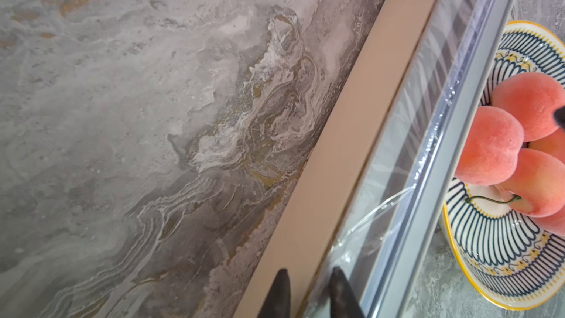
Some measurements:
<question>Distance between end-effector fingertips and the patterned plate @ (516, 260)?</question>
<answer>About 22.5 centimeters straight-line.</answer>
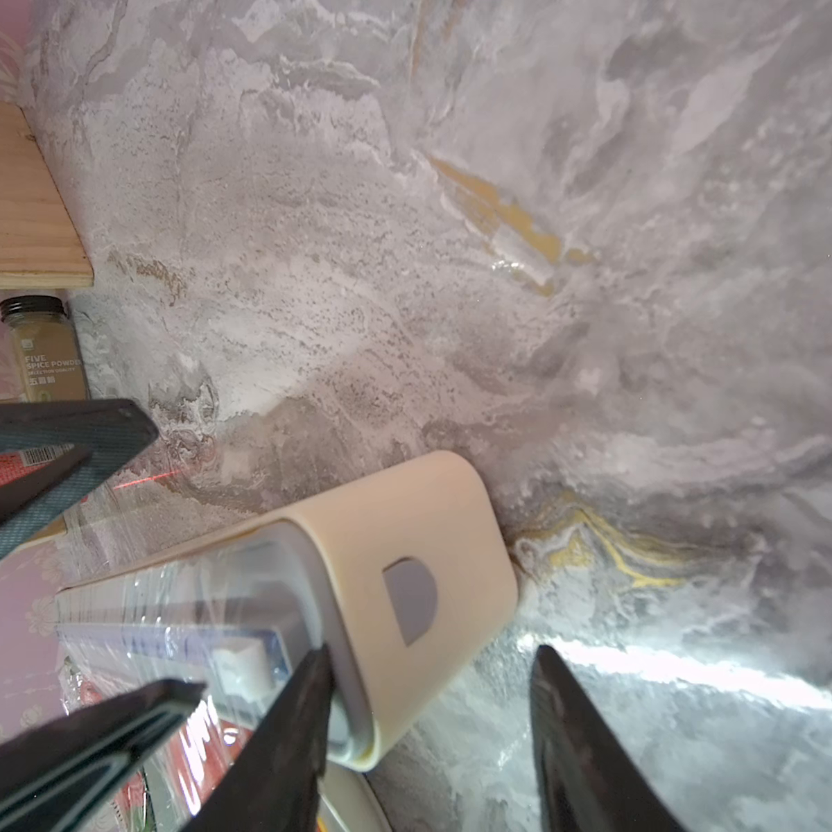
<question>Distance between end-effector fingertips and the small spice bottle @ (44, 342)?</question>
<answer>About 44.4 centimeters straight-line.</answer>
